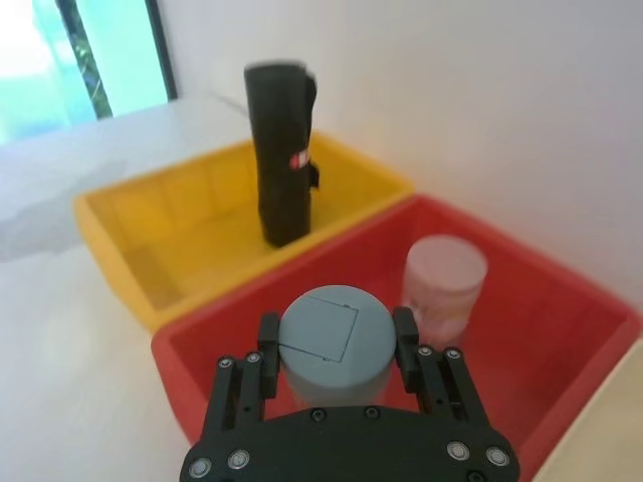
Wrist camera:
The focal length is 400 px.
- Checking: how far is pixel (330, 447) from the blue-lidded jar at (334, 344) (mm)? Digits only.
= 54
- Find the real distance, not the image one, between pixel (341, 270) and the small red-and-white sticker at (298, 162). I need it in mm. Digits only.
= 97
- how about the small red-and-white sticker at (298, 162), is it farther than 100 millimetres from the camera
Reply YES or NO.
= YES.
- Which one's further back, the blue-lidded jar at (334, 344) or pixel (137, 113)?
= pixel (137, 113)
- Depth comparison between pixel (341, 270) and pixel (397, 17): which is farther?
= pixel (397, 17)
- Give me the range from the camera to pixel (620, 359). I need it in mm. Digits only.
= 204
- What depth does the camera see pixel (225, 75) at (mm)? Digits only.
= 645
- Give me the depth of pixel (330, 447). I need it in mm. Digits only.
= 104
